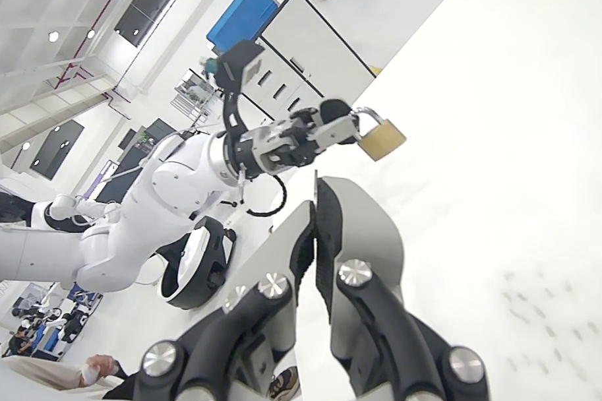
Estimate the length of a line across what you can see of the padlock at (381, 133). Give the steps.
Actual size ≈ 3.9 cm
Edges: (364, 150), (392, 124)
Size in pixels = √((392 − 364)² + (150 − 124)²) = 38 px
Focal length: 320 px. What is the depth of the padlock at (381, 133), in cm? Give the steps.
Distance = focal length × actual size ÷ size in pixels = 320 × 3.9 ÷ 38 = 32.8 cm
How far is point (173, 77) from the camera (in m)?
5.608
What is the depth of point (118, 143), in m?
5.537
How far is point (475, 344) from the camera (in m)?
0.237
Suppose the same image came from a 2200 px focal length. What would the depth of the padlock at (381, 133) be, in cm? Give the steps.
Distance = focal length × actual size ÷ size in pixels = 2200 × 3.9 ÷ 38 = 225.8 cm
